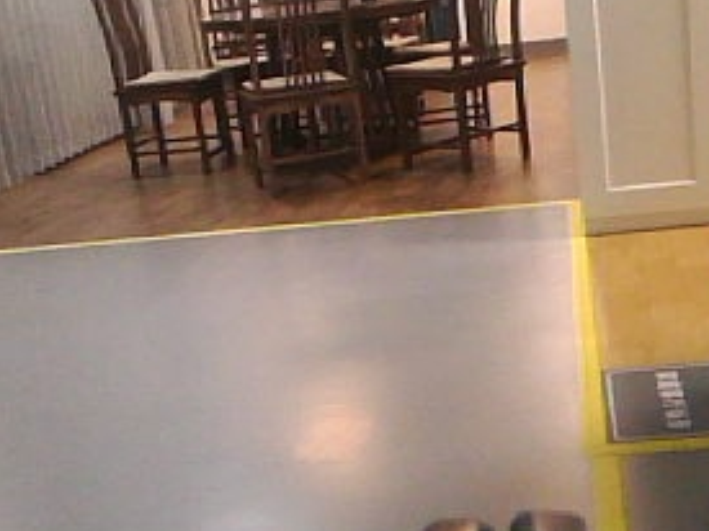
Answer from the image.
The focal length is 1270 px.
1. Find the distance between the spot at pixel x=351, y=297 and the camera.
The camera is 3.83 m from the spot at pixel x=351, y=297.
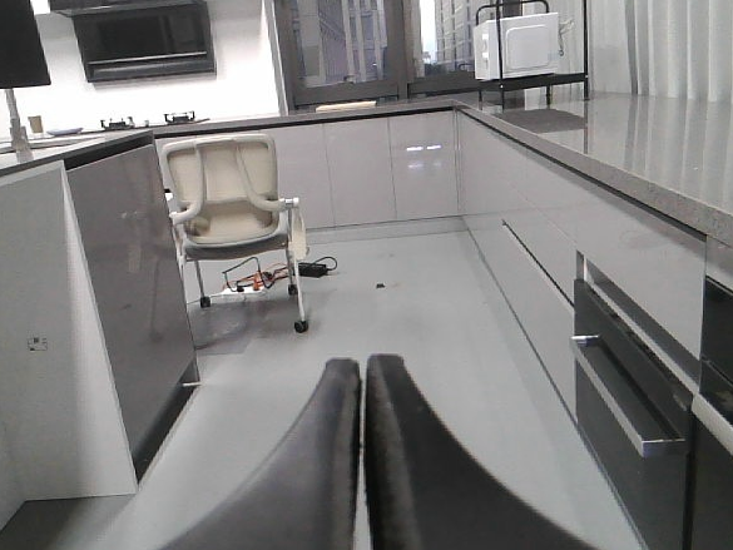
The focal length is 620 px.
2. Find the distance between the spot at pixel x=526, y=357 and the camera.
The camera is 2.20 m from the spot at pixel x=526, y=357.
